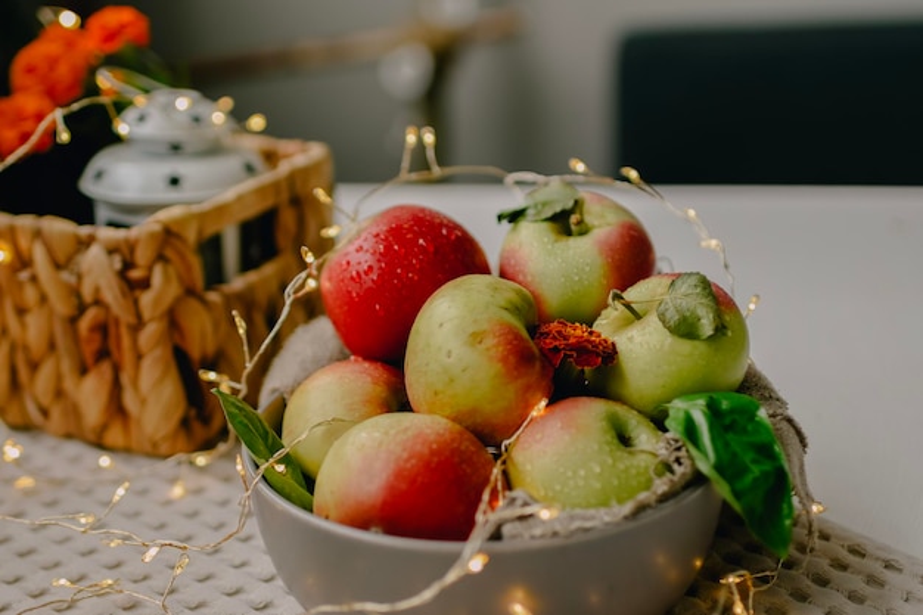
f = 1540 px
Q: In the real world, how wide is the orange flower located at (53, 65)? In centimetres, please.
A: 5.1cm
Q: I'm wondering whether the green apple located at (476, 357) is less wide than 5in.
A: yes
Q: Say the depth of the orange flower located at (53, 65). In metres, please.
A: 0.899m
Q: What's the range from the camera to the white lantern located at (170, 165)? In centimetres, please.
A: 87.3cm
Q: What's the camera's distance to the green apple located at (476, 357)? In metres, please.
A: 0.663m
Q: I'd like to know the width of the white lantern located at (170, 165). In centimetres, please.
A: 9.2cm
